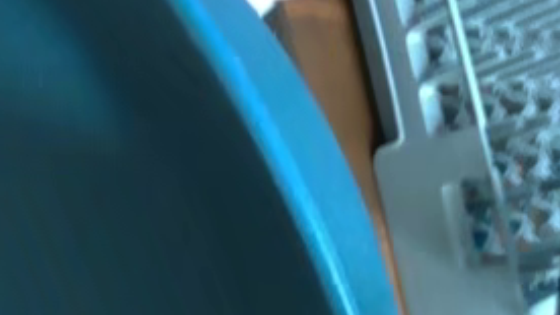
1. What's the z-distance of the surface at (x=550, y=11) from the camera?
65 centimeters
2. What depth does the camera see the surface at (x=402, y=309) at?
49 centimeters
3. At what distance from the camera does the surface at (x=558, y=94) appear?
64 centimeters
